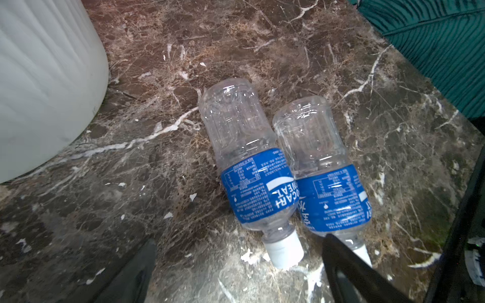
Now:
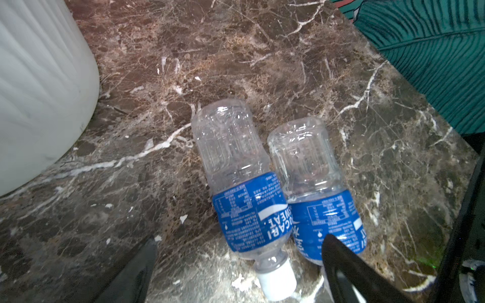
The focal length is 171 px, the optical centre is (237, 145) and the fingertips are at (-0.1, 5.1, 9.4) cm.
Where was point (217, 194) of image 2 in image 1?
[226, 169]
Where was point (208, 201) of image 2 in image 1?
[216, 181]
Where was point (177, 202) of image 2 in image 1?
[186, 181]
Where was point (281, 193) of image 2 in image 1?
[288, 168]
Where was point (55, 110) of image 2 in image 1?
[70, 91]
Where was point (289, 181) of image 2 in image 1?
[294, 159]
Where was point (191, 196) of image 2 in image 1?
[199, 176]
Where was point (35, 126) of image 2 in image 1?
[53, 105]
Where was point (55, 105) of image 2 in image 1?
[70, 86]
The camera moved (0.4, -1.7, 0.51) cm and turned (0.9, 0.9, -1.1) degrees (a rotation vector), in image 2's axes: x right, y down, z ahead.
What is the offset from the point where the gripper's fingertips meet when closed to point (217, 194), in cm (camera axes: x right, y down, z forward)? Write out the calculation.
In image 1: (226, 169)
Lens distortion: small
Without the rotation = (226, 169) rotated by (-0.9, -0.9, 1.1) degrees = (223, 172)
Parallax in y = 172 - 194 = -22 px
Pixels from centre = 172 - 145 = 27 px
Depth = (focal length * move down - pixels from centre * move ahead) / parallax = (171 * (-1.7) - 27 * 0.51) / (-22) = (-290.7 - 13.77) / (-22) = -304.47 / (-22) = 13.8 cm
Right of the camera ~ -1.7 cm
Down from the camera ~ 3.7 cm
Offset = (right, down, depth) - fingertips = (-1.7, 3.7, 13.8) - (-0.1, 5.1, 9.4) = (-1.6, -1.4, 4.4) cm
Would the fingertips close on that exact spot? no
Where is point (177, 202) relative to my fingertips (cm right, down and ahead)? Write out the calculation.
In image 1: (186, 181)
Lens distortion: small, but non-square pixels can throw off triangulation
Depth ~ 17.7 cm
Right of the camera ~ -6.3 cm
Down from the camera ~ 5.5 cm
Offset = (right, down, depth) - fingertips = (-6.3, 5.5, 17.7) - (-0.1, 5.1, 9.4) = (-6.2, 0.4, 8.3) cm
Would the fingertips close on that exact spot? no
